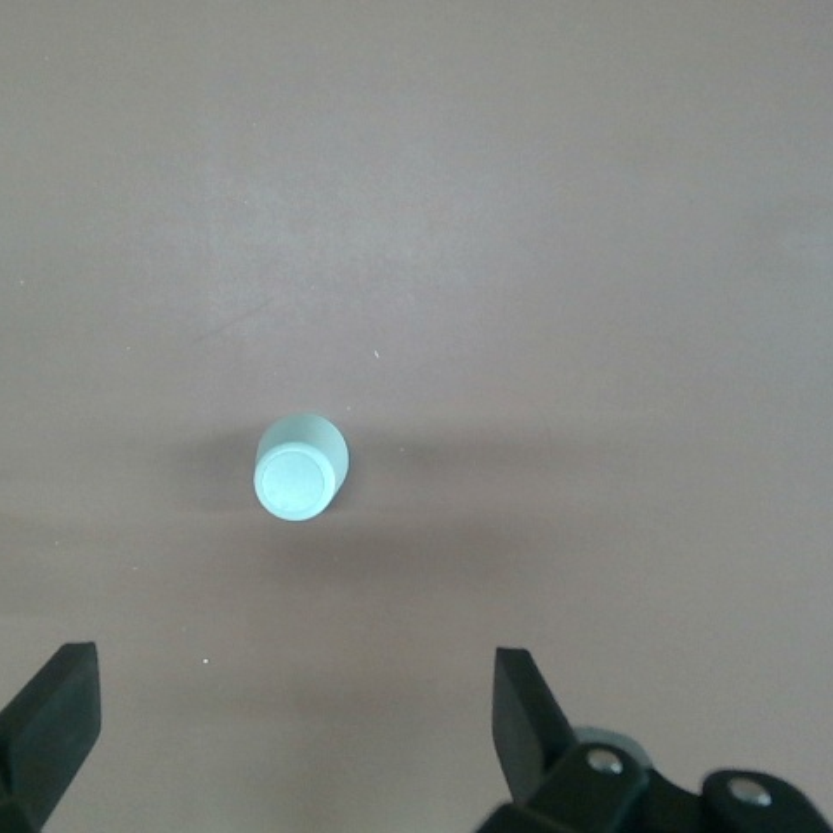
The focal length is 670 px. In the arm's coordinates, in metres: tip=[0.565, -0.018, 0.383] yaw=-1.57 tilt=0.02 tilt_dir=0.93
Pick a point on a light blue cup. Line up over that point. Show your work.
Light blue cup: pixel (302, 450)
Where the gripper would land: (335, 452)
Gap right in the picture ≈ -0.021 m
Gap up in the picture ≈ 0.006 m
Picture right, in the arm's axes = (cos(yaw), sin(yaw)) = (cos(-1.57), sin(-1.57)) = (0.001, -1.000)
Picture up, in the arm's axes = (-sin(yaw), cos(yaw)) = (1.000, 0.001)
Move = gap right × picture right + gap up × picture up = -0.021 × (0.001, -1.000) + 0.006 × (1.000, 0.001) = (0.006, 0.021) m
Target = tip + move = (0.565, -0.018) + (0.006, 0.021) = (0.571, 0.003) m
Distance to move = √(0.006² + 0.021²) = 0.022 m
Lined up to begin with (within 0.02 m)? 0.022 ≥ 0.02, so no
